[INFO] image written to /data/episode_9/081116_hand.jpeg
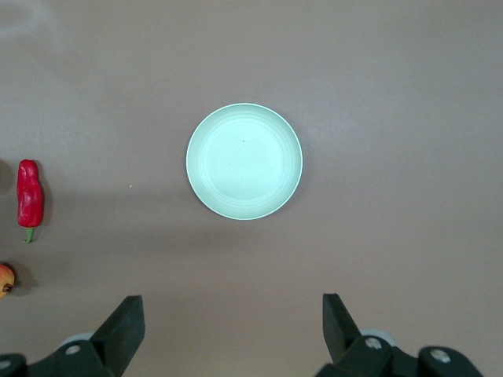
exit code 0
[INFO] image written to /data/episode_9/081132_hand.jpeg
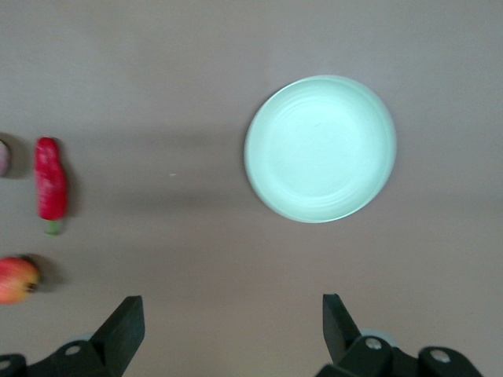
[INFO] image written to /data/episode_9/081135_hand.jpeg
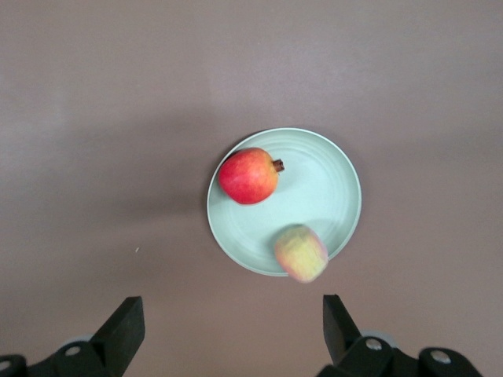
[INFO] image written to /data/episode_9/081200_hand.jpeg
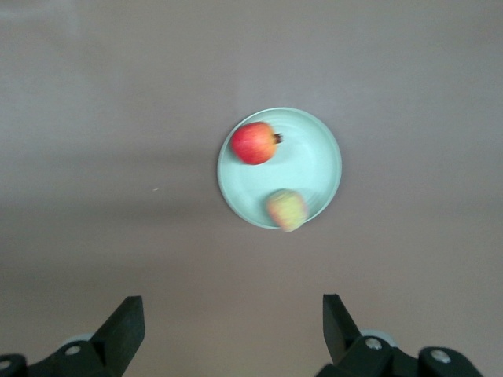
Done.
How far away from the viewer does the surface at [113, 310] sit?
roughly 0.630 m
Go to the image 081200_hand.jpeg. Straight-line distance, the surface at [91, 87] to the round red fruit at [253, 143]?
roughly 0.315 m
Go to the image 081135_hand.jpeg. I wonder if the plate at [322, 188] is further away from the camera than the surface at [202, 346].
no
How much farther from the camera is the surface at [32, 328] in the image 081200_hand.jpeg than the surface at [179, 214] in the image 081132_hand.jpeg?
0.107 m
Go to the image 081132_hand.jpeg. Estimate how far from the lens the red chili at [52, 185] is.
roughly 0.491 m
